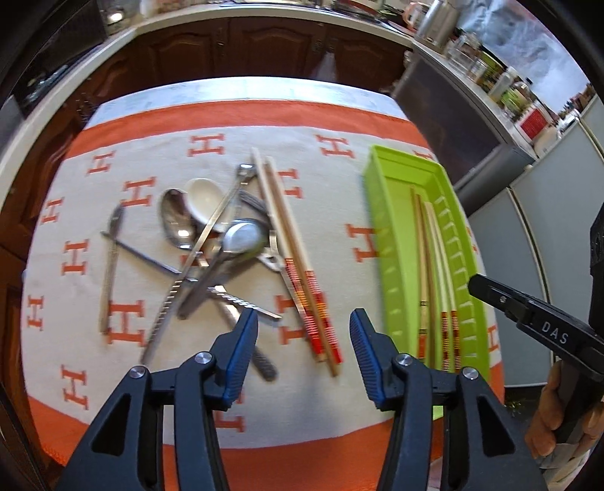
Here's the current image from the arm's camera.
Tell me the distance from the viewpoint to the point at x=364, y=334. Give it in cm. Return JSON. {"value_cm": 9.6}
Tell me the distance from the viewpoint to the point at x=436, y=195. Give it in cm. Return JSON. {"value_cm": 27.9}
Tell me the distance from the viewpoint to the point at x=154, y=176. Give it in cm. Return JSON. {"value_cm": 23.3}
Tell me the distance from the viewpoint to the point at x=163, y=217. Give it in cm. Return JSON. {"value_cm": 19.7}
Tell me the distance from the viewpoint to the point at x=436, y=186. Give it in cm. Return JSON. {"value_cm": 27.8}
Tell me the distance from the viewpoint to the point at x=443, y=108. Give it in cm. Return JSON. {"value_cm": 57.7}
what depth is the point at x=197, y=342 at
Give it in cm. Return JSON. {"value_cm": 18.2}
